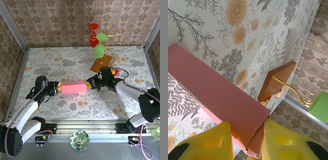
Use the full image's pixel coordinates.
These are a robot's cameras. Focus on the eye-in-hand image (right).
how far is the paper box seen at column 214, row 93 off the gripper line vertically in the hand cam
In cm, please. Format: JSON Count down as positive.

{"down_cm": -1.6}

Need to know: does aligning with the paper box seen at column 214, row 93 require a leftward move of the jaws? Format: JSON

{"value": true}

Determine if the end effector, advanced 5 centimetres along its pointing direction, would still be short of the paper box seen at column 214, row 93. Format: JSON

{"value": false}

